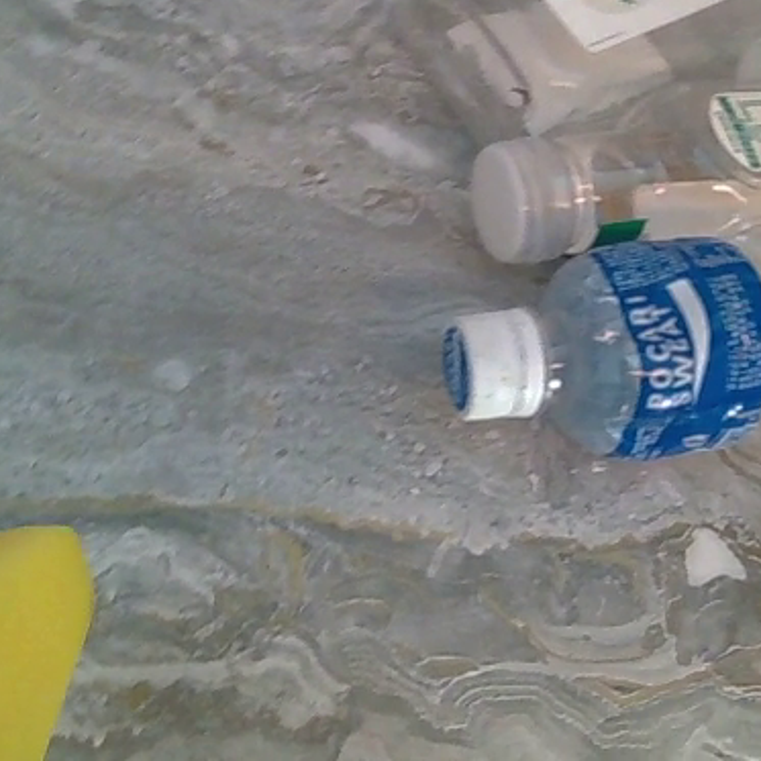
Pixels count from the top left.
In the camera's view, would moving the gripper a little to the right bring it sideways nearer to the blue-label bottle seen at (672,349)?
(A) no
(B) yes
(B) yes
Suppose the wrist-camera picture is spun 180 degrees. Of the blue-label bottle seen at (672,349) or the white-capped bottle seen at (621,190), which ends up closer to the image's top?
(A) the blue-label bottle
(B) the white-capped bottle
(A) the blue-label bottle
